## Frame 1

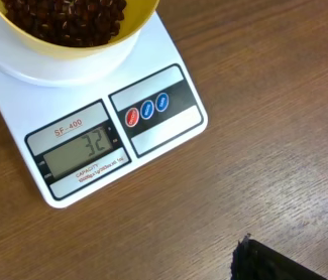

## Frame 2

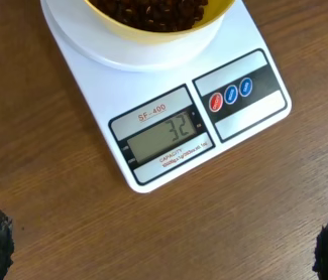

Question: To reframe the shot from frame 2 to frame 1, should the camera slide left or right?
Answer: Right

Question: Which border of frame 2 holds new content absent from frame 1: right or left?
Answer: Left

